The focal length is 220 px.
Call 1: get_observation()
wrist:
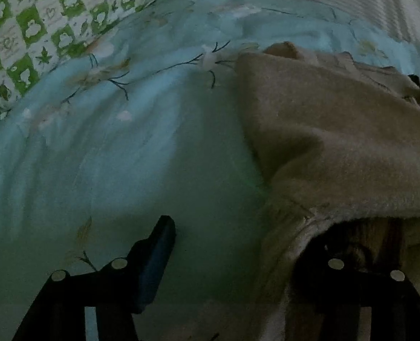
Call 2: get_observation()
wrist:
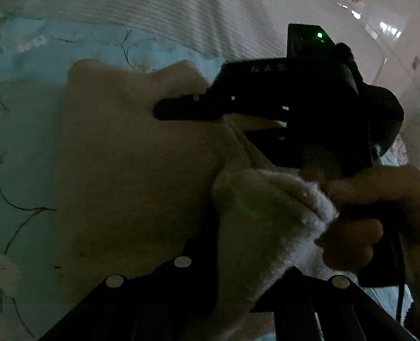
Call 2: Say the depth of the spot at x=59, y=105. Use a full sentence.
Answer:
The camera is separated from the spot at x=59, y=105 by 19.7 centimeters.
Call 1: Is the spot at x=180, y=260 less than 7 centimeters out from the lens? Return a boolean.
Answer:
False
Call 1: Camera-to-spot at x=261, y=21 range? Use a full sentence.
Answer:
The picture puts the spot at x=261, y=21 at a depth of 26.9 centimeters.
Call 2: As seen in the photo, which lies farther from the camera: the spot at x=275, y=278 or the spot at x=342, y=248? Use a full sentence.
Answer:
Comparing the spot at x=275, y=278 with the spot at x=342, y=248, the object at greater depth is the spot at x=342, y=248.
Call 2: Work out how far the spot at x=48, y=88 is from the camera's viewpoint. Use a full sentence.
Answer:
The distance from the camera to the spot at x=48, y=88 is 20.5 centimeters.
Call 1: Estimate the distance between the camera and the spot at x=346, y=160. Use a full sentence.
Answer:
The camera depth at the spot at x=346, y=160 is 10.5 centimeters.
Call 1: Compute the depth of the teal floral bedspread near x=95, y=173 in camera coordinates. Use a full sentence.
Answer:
From the lens, the teal floral bedspread near x=95, y=173 is about 14.3 centimeters away.
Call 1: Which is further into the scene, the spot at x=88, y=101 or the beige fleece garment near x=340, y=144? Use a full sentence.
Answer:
Of the spot at x=88, y=101 and the beige fleece garment near x=340, y=144, the camera is farther from the spot at x=88, y=101.
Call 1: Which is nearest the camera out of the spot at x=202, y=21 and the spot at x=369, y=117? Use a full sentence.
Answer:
Between the spot at x=202, y=21 and the spot at x=369, y=117, the one closer to the camera is the spot at x=369, y=117.
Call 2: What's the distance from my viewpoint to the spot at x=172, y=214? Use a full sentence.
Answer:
The depth of the spot at x=172, y=214 is 12.5 centimeters.
